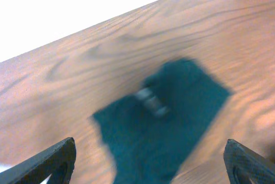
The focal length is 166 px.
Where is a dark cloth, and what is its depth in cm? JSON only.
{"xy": [161, 122], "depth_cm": 27.0}
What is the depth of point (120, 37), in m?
0.35
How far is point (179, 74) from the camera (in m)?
0.31
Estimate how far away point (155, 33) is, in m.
0.35
